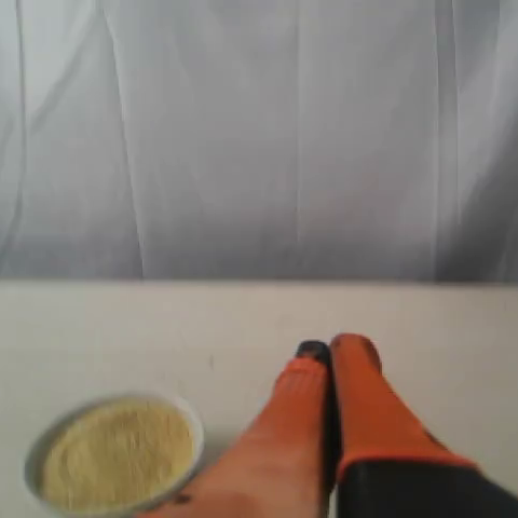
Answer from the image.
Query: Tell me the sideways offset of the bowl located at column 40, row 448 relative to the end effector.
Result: left 20.9 cm
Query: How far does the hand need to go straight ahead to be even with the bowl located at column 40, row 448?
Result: 21.8 cm
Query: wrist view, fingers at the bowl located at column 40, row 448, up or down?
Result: down
